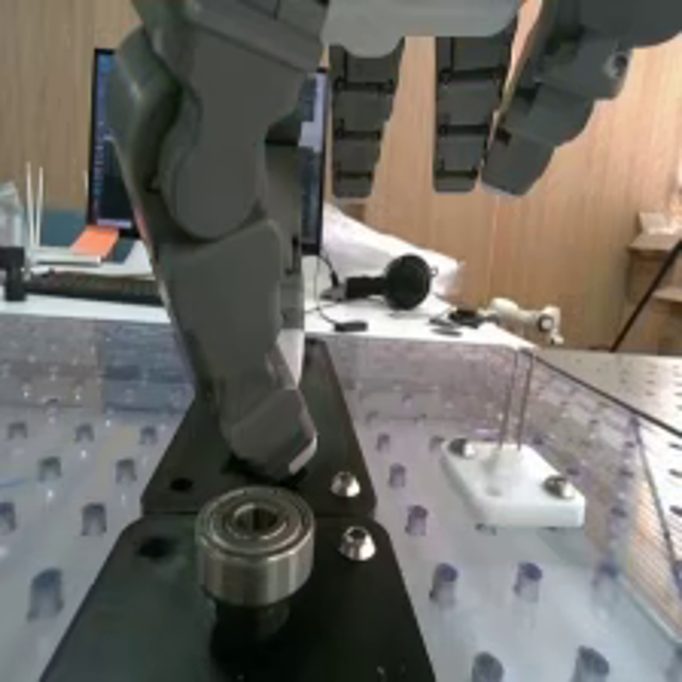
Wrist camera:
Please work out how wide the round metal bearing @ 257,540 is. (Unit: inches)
Roughly 0.9 inches.
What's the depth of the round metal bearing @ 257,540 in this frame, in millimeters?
It's about 79 millimeters away.
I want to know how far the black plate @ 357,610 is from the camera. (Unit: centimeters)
About 8.8 centimeters.
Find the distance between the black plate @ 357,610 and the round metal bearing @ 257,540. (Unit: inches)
About 1.0 inches, straight-line.
